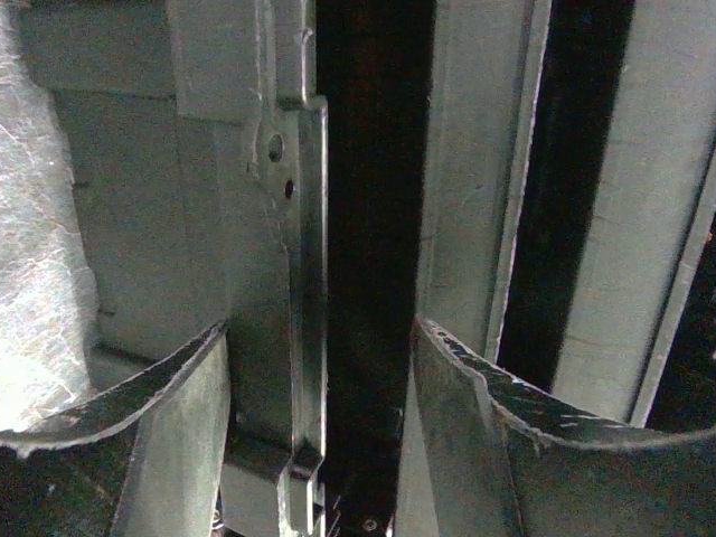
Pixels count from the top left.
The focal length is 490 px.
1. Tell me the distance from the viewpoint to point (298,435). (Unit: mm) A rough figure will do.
133 mm
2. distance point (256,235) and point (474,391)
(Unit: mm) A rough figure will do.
57 mm
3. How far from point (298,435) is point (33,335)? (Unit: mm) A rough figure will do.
105 mm
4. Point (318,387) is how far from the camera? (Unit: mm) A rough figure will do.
131 mm
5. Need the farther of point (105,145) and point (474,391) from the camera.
Point (105,145)
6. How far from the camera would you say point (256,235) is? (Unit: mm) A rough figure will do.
109 mm
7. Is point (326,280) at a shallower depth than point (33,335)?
Yes
